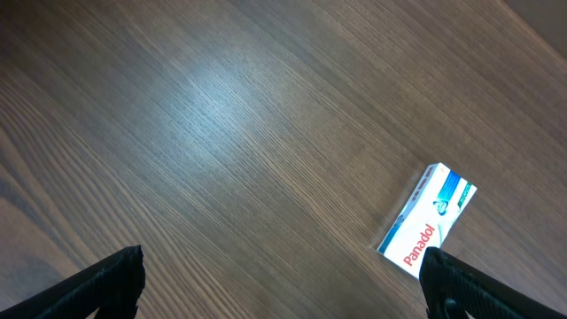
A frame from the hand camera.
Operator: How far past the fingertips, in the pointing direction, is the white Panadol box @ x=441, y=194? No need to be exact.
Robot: 19cm
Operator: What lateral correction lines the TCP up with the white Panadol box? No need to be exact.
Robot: 17cm to the right
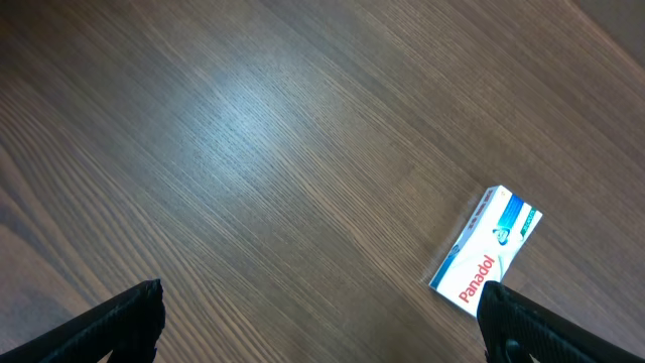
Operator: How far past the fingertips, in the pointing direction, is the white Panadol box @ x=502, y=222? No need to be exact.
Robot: 19cm
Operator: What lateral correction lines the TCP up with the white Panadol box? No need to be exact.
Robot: 17cm to the right
